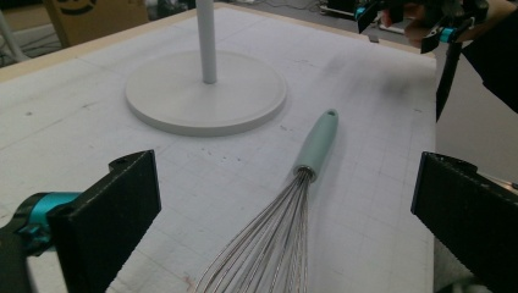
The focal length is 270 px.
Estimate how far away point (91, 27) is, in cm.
157.0
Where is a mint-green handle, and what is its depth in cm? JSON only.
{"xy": [319, 139], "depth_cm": 25.9}
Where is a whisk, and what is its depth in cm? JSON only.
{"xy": [259, 265], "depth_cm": 18.4}
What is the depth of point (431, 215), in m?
0.09
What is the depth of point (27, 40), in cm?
184.7
